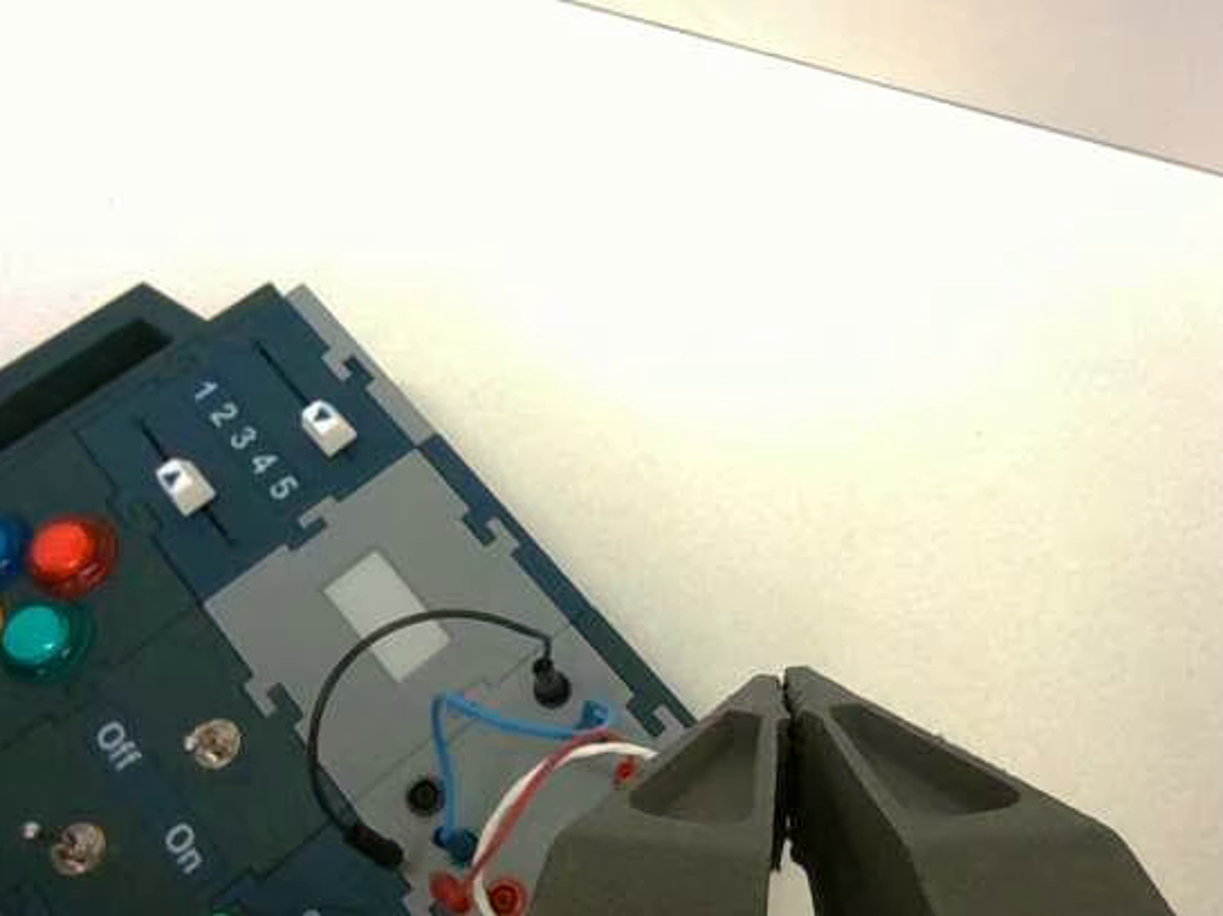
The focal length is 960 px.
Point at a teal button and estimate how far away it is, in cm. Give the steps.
Pixel: (43, 638)
Edge pixels: (44, 605), (44, 679)
Size in pixels = 679 − 605 = 74 px
True size ≈ 2.7 cm
Distance from the camera = focal length × true size / size in pixels = 960 × 2.7 / 74 = 35.0 cm
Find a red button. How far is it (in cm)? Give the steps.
Pixel: (77, 544)
Edge pixels: (71, 517), (71, 596)
Size in pixels = 596 − 517 = 79 px
True size ≈ 3.0 cm
Distance from the camera = focal length × true size / size in pixels = 960 × 3.0 / 79 = 36.5 cm
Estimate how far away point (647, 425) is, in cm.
48.6
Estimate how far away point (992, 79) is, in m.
0.551
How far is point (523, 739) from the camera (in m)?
0.341
